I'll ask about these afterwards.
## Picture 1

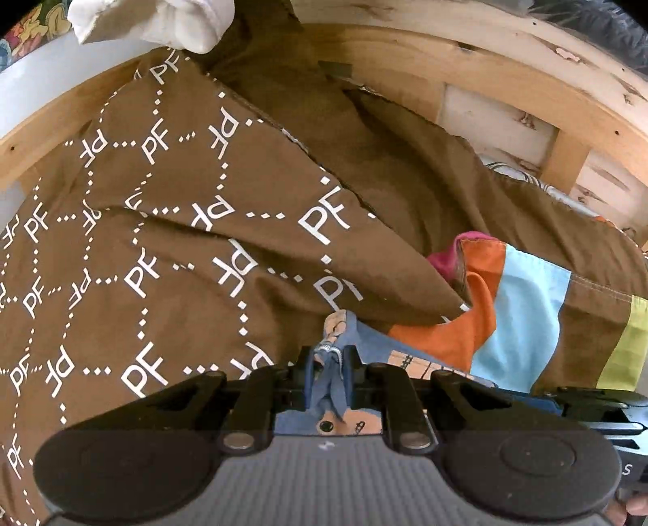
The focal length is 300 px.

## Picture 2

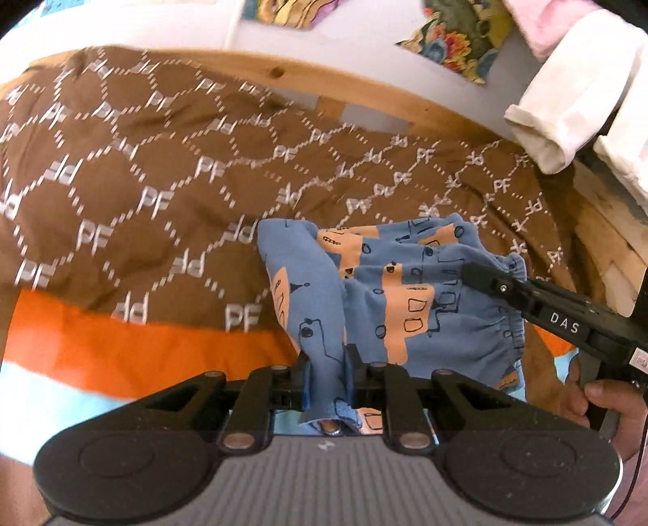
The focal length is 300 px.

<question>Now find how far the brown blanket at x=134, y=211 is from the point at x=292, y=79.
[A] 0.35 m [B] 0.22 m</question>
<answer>A</answer>
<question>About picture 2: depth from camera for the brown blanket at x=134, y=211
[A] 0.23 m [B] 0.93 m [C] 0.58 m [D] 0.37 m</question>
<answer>A</answer>
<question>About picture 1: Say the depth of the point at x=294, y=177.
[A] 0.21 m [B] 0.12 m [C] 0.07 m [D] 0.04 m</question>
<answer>A</answer>
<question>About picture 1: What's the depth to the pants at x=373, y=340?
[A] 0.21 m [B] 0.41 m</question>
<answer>A</answer>
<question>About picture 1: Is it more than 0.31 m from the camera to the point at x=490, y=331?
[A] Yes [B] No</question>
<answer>B</answer>
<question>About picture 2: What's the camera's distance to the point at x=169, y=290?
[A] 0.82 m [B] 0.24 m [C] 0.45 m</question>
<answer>B</answer>
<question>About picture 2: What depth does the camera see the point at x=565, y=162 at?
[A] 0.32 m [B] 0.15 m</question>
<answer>A</answer>
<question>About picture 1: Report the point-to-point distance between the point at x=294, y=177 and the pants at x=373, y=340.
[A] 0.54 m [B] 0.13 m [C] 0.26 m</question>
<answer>B</answer>
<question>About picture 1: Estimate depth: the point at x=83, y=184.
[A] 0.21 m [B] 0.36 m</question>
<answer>A</answer>
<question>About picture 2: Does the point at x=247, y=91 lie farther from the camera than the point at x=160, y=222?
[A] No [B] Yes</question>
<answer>B</answer>
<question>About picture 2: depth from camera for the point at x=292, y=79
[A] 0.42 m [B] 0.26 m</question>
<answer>A</answer>
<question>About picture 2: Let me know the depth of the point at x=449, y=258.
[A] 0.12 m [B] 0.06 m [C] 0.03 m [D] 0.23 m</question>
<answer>D</answer>
